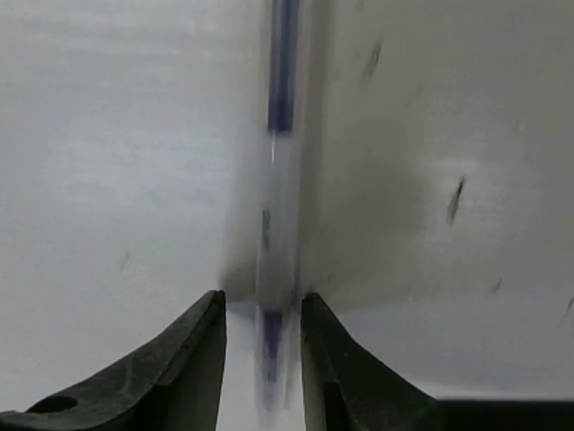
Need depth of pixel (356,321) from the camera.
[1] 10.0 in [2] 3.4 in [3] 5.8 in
3
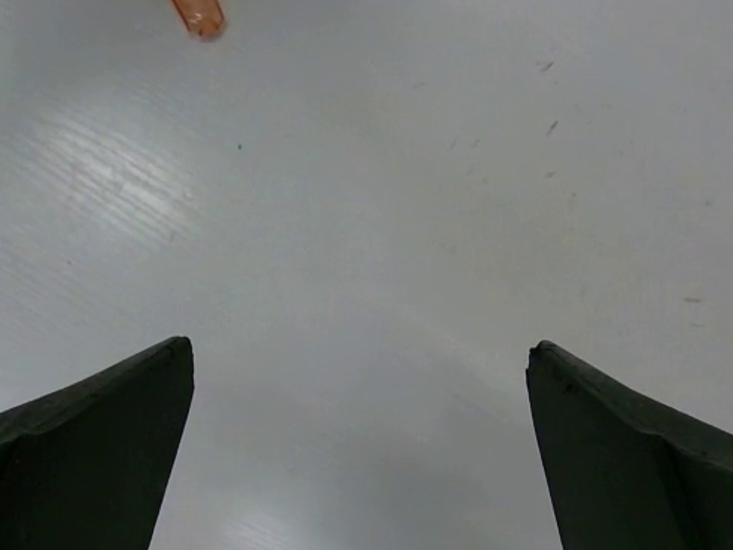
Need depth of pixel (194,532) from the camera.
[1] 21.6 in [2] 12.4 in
2
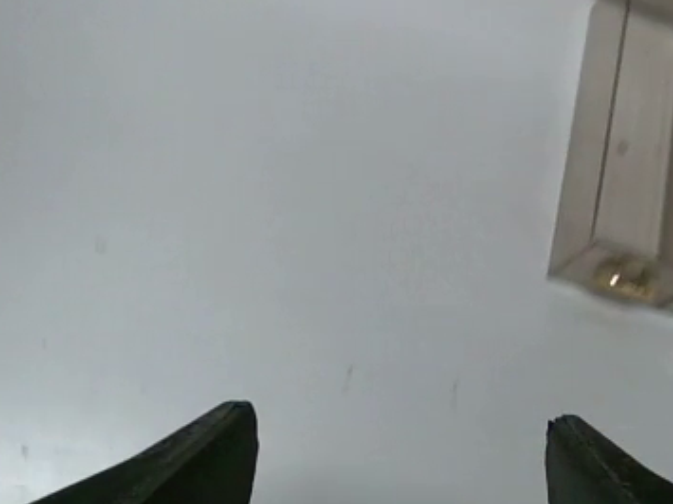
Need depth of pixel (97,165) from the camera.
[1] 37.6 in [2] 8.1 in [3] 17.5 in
3
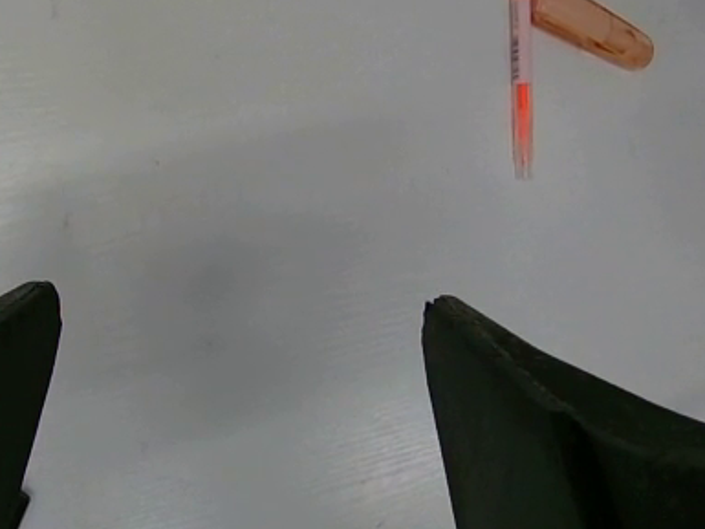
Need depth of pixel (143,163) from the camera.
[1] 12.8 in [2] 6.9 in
1
